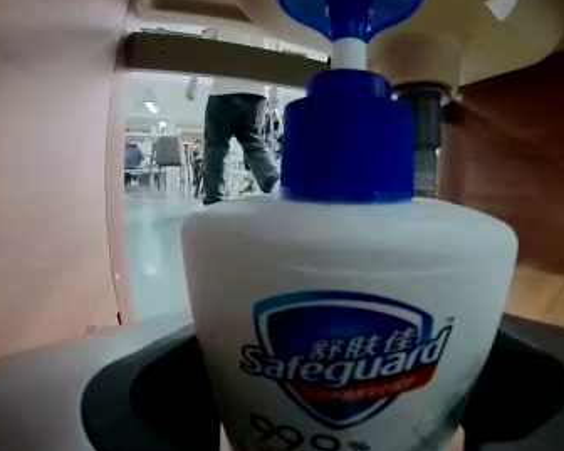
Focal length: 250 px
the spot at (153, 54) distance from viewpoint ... 25.6 cm
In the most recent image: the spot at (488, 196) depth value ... 36.2 cm
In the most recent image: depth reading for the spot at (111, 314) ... 25.0 cm
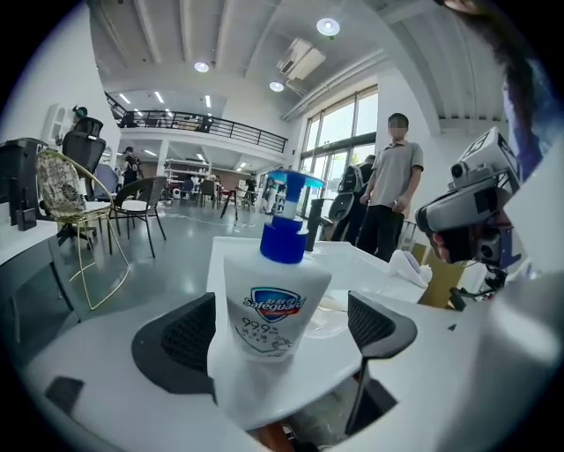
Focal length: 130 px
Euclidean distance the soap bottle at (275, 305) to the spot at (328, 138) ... 512.9 cm
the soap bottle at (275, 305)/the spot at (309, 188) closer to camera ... the soap bottle at (275, 305)
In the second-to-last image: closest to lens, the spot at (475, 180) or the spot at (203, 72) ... the spot at (203, 72)
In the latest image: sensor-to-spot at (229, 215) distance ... 309.3 cm
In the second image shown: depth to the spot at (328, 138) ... 391.1 cm
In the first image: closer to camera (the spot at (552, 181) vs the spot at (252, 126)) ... the spot at (552, 181)
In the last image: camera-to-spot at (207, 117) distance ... 422.9 cm
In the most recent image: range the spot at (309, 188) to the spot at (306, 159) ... 134.3 cm
